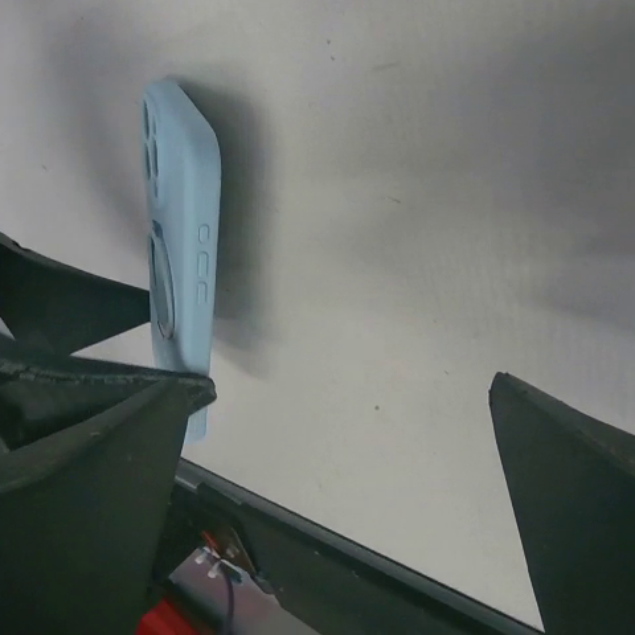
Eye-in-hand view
How far left/right must the TCP travel to sit in line with the light blue case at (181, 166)? Report lengths in inches. Round it. Reply in plain English.
Answer: Compared with the fingertips, the light blue case sits off to the side by 2in to the left.
Forward distance along the tool axis, fingertips to the light blue case? Report lengths in inches. Round it. Reply in plain English.
Answer: The forward distance from the fingertips along the tool axis to the light blue case is 3in.
